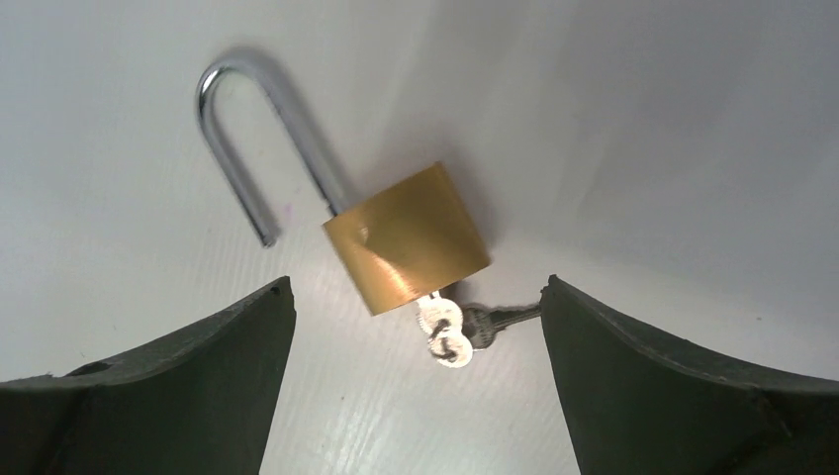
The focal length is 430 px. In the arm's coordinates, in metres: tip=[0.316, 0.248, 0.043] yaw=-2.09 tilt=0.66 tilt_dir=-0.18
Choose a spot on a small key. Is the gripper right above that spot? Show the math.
Small key: pixel (485, 322)
Spot straight below the gripper: (428, 272)
Offset right in the picture ≈ 0.020 m
Offset up in the picture ≈ -0.029 m
Picture right, in the arm's axes = (cos(yaw), sin(yaw)) = (cos(-2.09), sin(-2.09)) = (-0.496, -0.868)
Picture up, in the arm's axes = (-sin(yaw), cos(yaw)) = (0.868, -0.496)
Move = offset right × picture right + offset up × picture up = 0.020 × (-0.496, -0.868) + (-0.029) × (0.868, -0.496) = (-0.035, -0.003) m
Goal = tip + move = (0.316, 0.248) + (-0.035, -0.003) = (0.281, 0.245) m
Distance to move = √((-0.035)² + (-0.003)²) = 0.035 m
Lined up (within 0.02 m)? 0.035 ≥ 0.02, so no
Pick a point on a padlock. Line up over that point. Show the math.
Padlock: pixel (406, 239)
Spot straight below the gripper: (428, 272)
Offset right in the picture ≈ -0.009 m
Offset up in the picture ≈ 0.012 m
Picture right, in the arm's axes = (cos(yaw), sin(yaw)) = (cos(-2.09), sin(-2.09)) = (-0.496, -0.868)
Picture up, in the arm's axes = (-sin(yaw), cos(yaw)) = (0.868, -0.496)
Move = offset right × picture right + offset up × picture up = -0.009 × (-0.496, -0.868) + 0.012 × (0.868, -0.496) = (0.015, 0.002) m
Goal = tip + move = (0.316, 0.248) + (0.015, 0.002) = (0.331, 0.250) m
Distance to move = √(0.015² + 0.002²) = 0.015 m
Already lined up (within 0.02 m)? 0.015 < 0.02, so yes
